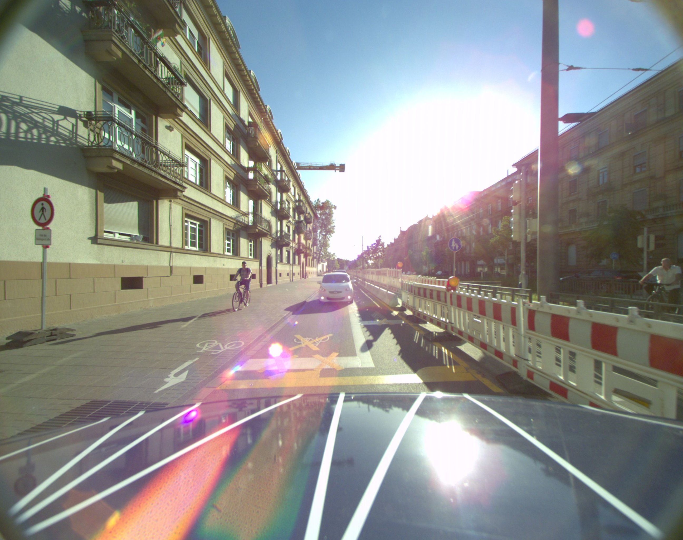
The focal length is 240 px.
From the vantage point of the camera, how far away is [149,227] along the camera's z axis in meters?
8.89

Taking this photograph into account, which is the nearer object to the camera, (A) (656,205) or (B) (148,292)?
(B) (148,292)

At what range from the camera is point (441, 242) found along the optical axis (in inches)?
2650

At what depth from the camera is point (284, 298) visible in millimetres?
13389

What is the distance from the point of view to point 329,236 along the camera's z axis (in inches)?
2686

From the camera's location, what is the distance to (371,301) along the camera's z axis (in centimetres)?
1239

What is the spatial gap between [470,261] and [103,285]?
59.8 metres

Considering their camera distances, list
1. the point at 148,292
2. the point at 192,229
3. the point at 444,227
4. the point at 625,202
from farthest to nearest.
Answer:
the point at 444,227 → the point at 625,202 → the point at 192,229 → the point at 148,292

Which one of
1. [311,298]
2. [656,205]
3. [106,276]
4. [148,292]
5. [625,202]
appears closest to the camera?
[106,276]

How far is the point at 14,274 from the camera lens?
5186 millimetres

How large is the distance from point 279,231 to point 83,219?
62.1ft

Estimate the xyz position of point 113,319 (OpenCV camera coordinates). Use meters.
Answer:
(-6.97, 1.43, 7.30)

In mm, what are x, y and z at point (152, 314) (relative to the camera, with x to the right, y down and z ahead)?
(-6518, 1435, 8224)

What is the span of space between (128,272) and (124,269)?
0.44ft

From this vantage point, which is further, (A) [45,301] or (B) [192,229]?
(B) [192,229]

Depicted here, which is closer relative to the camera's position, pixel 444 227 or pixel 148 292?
pixel 148 292

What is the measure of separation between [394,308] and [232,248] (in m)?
11.9

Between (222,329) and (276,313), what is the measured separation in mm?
2595

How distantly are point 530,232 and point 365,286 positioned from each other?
14.4 meters

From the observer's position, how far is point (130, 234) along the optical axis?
822 cm

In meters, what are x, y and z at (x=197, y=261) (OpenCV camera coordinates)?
(-7.05, -0.55, 11.65)

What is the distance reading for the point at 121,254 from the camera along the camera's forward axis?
25.2 ft

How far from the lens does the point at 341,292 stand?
11729 mm
